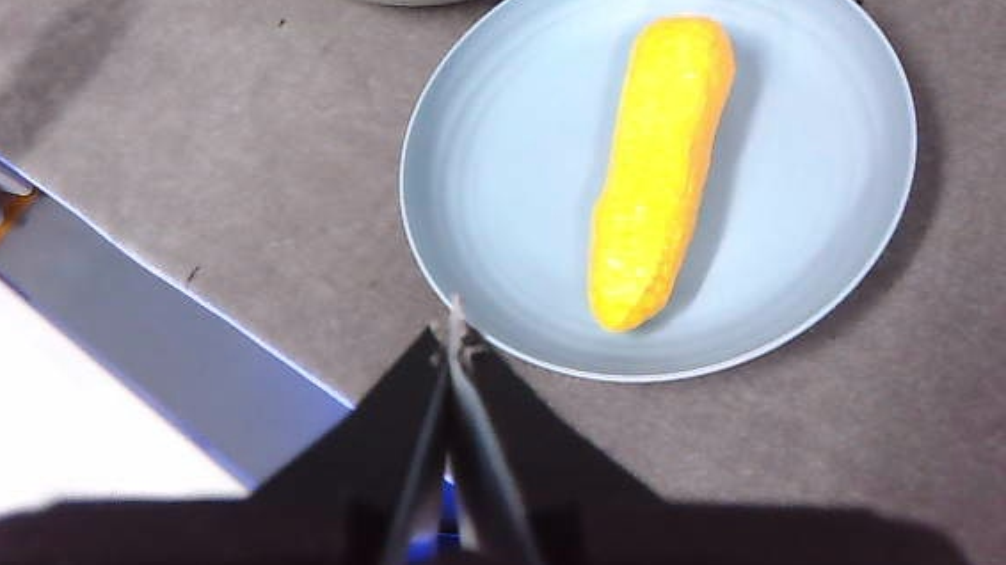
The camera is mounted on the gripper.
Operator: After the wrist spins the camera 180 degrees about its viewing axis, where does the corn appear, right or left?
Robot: left
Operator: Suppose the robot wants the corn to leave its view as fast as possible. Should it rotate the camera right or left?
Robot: left
